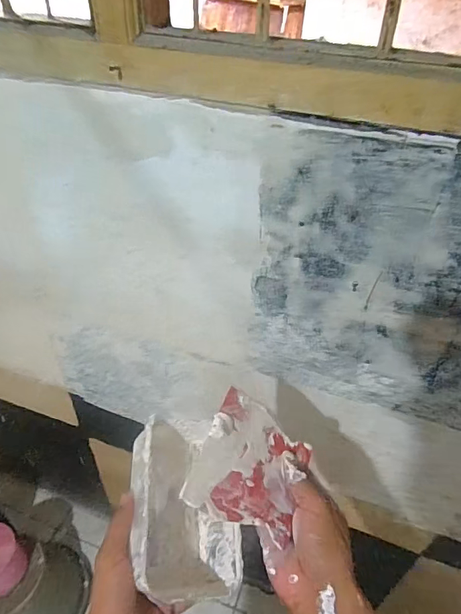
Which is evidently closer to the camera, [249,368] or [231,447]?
[231,447]

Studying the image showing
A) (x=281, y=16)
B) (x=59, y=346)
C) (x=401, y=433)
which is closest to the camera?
(x=401, y=433)

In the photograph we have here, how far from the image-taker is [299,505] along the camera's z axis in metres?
0.376

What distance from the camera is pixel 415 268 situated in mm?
488

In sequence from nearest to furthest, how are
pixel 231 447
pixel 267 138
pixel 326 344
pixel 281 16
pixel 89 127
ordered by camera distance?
1. pixel 231 447
2. pixel 267 138
3. pixel 89 127
4. pixel 326 344
5. pixel 281 16

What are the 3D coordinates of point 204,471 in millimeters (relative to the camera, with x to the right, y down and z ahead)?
(-24, 147, 383)

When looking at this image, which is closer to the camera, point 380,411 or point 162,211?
point 162,211

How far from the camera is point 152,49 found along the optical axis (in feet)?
1.456

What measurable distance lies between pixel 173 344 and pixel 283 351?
205mm

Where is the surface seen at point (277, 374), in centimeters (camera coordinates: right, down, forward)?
(7.5, 10.7, 68.1)

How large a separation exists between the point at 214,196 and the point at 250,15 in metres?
1.241

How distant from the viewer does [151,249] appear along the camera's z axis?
64.3 cm

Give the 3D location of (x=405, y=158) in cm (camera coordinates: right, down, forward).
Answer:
(17.1, -14.6, 42.1)

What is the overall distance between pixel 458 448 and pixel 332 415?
0.622ft

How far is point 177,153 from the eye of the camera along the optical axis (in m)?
0.512

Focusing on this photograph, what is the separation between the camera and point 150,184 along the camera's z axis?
56.5 centimetres

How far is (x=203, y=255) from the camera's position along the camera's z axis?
1.970 ft

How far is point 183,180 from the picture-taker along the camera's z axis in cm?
53.5

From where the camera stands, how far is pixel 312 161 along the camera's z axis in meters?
0.453

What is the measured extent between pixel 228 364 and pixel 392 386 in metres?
0.255

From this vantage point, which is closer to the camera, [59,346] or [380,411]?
[380,411]

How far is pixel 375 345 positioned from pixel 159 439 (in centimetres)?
30.5

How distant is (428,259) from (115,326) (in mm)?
533
